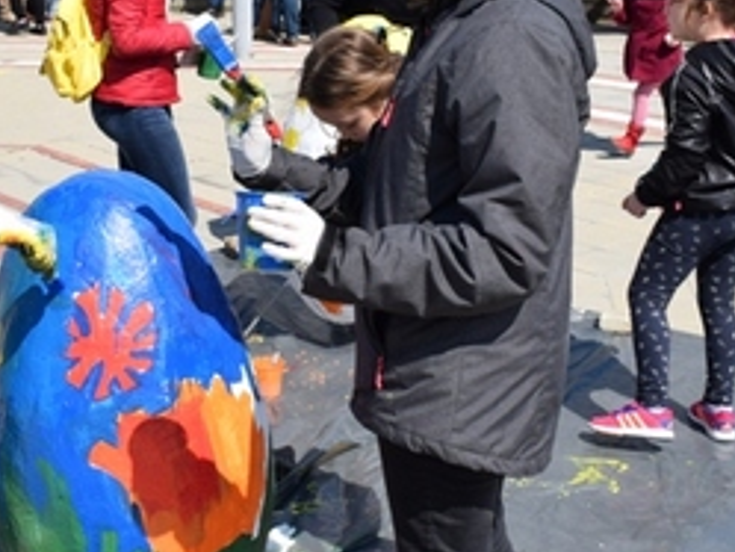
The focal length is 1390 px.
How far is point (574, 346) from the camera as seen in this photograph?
552 cm

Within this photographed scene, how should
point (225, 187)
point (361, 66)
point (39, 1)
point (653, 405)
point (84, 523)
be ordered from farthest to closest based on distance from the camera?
point (39, 1) > point (225, 187) > point (653, 405) > point (361, 66) > point (84, 523)

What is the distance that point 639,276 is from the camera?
4.76m

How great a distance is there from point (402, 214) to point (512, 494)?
2034 millimetres

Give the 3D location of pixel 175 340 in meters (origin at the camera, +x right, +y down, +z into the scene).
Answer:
(-0.41, 0.14, 2.94)

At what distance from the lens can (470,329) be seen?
2.44m

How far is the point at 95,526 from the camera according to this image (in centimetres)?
290

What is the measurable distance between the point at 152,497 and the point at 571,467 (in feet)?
6.51

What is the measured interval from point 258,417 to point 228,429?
0.14 meters

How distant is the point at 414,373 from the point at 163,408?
2.27 ft

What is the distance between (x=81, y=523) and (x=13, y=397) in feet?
1.03

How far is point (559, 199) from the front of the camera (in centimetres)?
236

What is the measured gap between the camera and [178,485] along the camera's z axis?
9.64 feet

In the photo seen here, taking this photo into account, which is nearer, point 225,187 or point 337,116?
point 337,116

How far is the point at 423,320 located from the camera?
96.2 inches

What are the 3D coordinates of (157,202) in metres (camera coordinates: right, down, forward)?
(-0.47, -0.17, 3.11)

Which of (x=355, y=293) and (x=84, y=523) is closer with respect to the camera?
(x=355, y=293)

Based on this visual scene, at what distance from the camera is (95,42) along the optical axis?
16.2ft

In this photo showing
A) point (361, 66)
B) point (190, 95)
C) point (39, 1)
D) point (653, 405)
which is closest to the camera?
point (361, 66)

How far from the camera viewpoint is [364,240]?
2330mm

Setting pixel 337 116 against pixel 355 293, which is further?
pixel 337 116

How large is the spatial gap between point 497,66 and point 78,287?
108cm

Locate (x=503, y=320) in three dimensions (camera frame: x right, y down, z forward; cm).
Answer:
(23, 8, 245)
